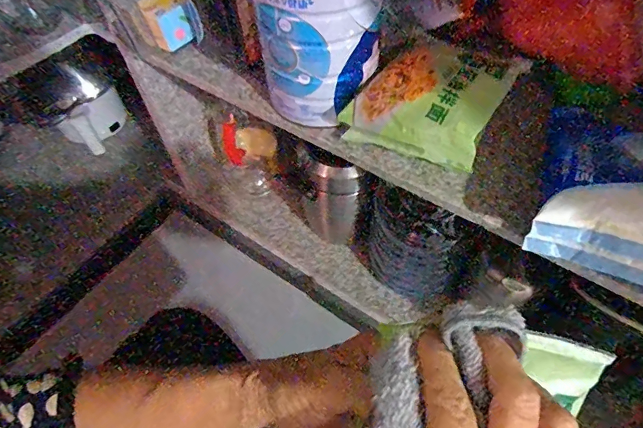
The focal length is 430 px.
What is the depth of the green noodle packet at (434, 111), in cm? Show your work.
Opposite edges: (342, 137), (530, 63)
Physical span ≈ 20.3 cm
Apparent span = sqrt((530 - 342)^2 + (137 - 63)^2) = 202 px
Depth = focal length * physical span / apparent span = 430 * 20.3 / 202 = 43.2 cm
